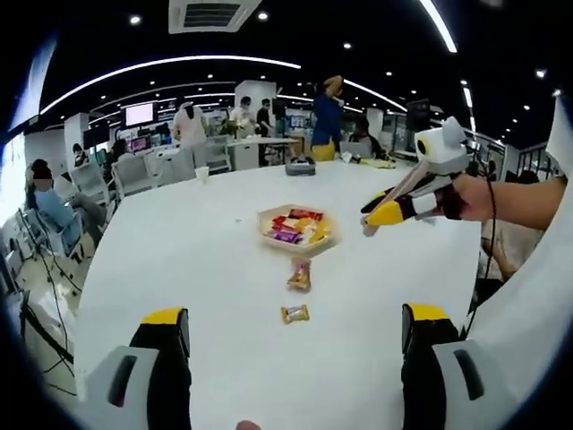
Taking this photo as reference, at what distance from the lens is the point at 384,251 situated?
42.5cm

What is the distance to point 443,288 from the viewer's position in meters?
0.297

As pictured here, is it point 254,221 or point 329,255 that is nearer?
point 329,255

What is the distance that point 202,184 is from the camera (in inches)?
33.02

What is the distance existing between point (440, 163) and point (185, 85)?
20.393ft

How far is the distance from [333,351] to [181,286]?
29.1 cm

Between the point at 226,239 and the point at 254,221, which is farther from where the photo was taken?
the point at 254,221

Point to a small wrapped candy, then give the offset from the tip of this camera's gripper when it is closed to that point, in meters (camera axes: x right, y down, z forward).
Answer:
(294, 313), offset (0.006, 0.096, 0.148)

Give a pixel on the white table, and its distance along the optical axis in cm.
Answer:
(179, 269), 34.5 cm

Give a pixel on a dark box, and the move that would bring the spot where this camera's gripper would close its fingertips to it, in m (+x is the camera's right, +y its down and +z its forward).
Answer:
[300,167], offset (0.048, -0.334, 0.860)

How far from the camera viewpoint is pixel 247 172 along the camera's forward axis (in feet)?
3.393

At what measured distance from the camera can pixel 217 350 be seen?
20.6 centimetres

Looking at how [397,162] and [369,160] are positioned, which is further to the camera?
[397,162]

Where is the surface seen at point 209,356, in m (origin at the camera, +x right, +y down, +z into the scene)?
(-0.114, 0.189, 0.196)

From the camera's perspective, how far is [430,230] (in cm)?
52.0

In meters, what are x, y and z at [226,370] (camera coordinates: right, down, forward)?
(-0.086, 0.198, 0.181)

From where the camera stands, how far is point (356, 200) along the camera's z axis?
710 mm

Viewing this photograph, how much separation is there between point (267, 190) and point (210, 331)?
614 millimetres

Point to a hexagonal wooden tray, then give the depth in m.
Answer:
[265,235], 0.443 m

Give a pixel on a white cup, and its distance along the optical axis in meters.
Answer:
[200,175], 0.805 meters

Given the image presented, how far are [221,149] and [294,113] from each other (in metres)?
3.555

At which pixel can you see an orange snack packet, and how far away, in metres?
(299,274), 0.331 metres

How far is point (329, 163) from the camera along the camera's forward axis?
4.404 ft
